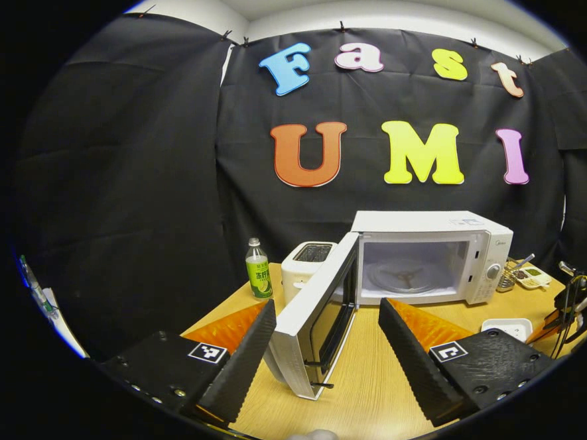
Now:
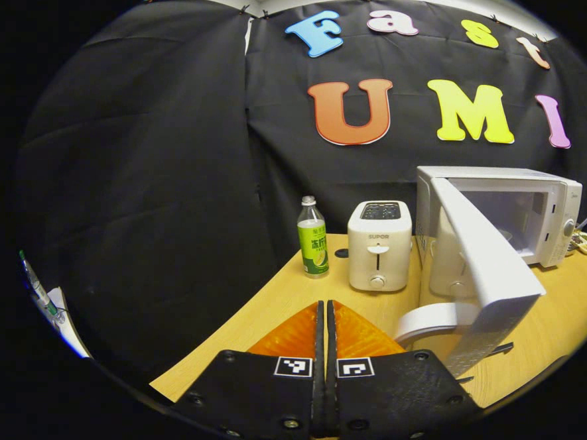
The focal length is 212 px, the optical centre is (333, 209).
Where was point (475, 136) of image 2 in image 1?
[422, 179]
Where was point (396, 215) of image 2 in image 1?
[324, 257]
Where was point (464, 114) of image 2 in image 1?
[413, 156]
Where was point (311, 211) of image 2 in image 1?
[256, 250]
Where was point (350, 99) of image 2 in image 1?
[306, 142]
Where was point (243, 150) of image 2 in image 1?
[210, 184]
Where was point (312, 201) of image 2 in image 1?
[256, 243]
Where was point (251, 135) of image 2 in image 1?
[219, 171]
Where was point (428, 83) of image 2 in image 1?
[382, 125]
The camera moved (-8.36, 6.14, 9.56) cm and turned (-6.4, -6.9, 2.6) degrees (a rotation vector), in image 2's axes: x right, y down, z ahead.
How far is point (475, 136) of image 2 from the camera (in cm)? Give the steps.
Same point in image 1: (422, 179)
Lens distortion: too large to triangulate
Depth by eye ~ 59.3 cm
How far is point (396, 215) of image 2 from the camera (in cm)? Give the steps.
Same point in image 1: (324, 257)
Lens distortion: too large to triangulate
Depth by eye ~ 39.4 cm
